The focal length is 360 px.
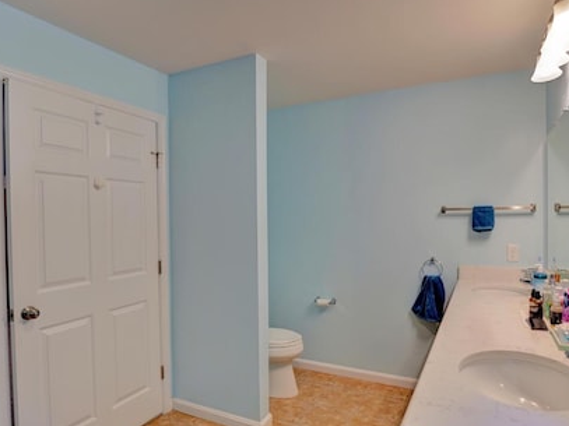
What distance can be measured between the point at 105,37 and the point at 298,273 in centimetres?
213

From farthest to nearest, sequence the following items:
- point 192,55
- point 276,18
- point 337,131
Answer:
point 337,131 → point 192,55 → point 276,18

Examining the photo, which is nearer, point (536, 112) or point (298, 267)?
point (536, 112)

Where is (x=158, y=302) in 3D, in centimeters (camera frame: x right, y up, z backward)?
(-82, -60, -247)

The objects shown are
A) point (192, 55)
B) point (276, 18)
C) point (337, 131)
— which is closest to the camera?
point (276, 18)

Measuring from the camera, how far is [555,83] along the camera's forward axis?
1.99m

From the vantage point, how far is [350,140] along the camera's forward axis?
2.93m

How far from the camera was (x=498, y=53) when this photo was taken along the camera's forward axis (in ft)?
6.97

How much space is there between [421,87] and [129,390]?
2.84m

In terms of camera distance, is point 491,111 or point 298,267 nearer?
point 491,111

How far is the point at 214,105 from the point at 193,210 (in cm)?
69

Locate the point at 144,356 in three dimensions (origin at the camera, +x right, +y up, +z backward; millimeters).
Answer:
(-874, -917, -2366)

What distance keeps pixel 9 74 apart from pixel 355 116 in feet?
7.04

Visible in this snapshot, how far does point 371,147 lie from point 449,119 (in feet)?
1.98

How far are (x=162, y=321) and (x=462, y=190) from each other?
2266 millimetres

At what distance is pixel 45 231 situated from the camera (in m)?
1.90

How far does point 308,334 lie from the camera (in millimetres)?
3100

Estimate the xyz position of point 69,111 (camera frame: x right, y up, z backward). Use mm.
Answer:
(-1109, 529, -2021)

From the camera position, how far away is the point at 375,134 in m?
2.83

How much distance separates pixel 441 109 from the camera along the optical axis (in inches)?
103

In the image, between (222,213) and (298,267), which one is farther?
(298,267)

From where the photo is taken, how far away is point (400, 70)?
2.41 metres

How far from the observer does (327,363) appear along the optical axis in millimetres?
2993
